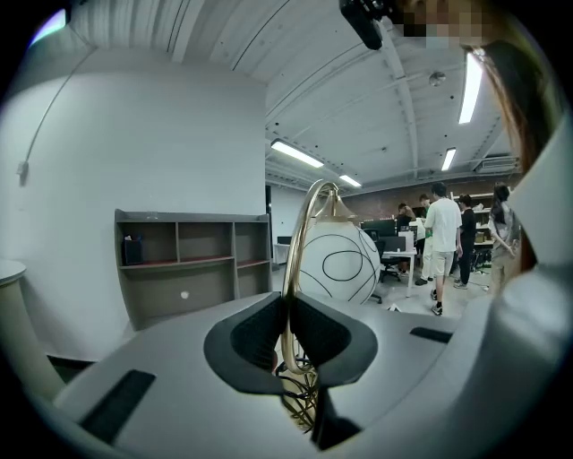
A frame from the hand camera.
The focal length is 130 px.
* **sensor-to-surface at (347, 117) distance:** 1.70 meters
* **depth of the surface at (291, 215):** 4.59 meters
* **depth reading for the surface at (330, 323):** 0.07 meters
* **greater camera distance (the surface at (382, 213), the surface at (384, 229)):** The surface at (382, 213)
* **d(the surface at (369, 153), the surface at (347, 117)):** 1.42 meters
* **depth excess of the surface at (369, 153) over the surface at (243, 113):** 1.79 meters
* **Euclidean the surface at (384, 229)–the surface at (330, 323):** 2.50 meters
